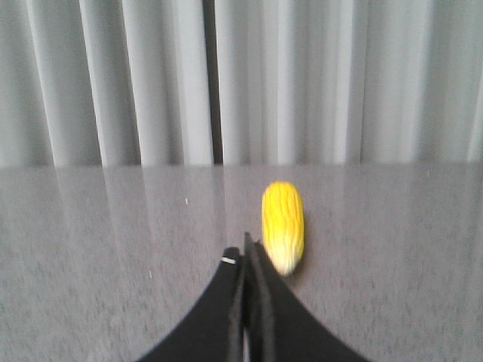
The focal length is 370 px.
how far is the corn off the gripper centerline, left or right? No need to be exact. Don't use digits. five centimetres right
how far forward must the claw go to be level with the corn
No need to be exact. Don't use digits. thirty centimetres
